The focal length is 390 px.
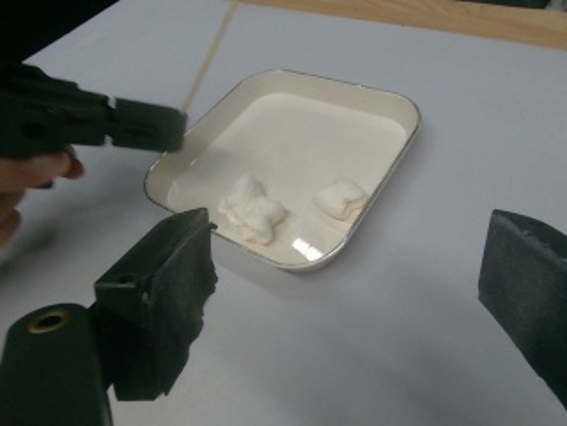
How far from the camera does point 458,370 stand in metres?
0.165

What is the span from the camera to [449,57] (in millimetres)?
304

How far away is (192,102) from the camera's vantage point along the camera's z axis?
0.345 m

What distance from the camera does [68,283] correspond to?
9.76 inches

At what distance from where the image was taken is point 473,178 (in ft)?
0.740

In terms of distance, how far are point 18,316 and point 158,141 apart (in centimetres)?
13.6

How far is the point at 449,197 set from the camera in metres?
0.221

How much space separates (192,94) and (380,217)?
0.218m

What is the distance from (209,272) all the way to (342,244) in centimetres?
11.3

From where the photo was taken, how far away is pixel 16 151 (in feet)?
0.592

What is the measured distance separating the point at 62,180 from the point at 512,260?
32.5 centimetres

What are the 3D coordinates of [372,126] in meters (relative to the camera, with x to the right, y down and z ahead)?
(0.064, -0.061, 0.270)

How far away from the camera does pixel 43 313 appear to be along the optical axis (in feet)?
0.218

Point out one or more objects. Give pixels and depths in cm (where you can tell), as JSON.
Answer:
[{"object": "tray", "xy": [397, 146]}, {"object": "larger marshmallow", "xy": [254, 210], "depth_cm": 23.2}, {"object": "skewer", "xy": [209, 54], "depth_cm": 39.2}]

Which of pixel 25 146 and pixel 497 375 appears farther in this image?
pixel 25 146

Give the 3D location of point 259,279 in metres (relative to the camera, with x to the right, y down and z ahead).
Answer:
(-0.013, 0.037, 0.217)

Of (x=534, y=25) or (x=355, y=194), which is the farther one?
(x=534, y=25)

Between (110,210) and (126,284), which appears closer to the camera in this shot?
(126,284)
